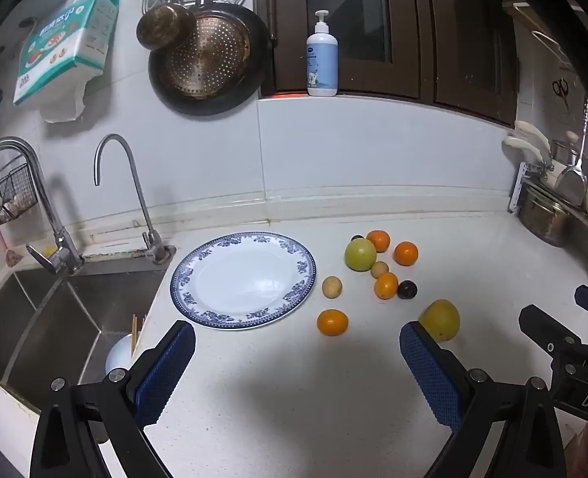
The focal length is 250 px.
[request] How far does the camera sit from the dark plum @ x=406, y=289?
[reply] approx. 12 inches
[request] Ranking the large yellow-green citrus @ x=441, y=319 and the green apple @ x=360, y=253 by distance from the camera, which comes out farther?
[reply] the green apple
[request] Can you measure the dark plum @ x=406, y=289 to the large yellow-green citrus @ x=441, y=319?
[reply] approx. 3 inches
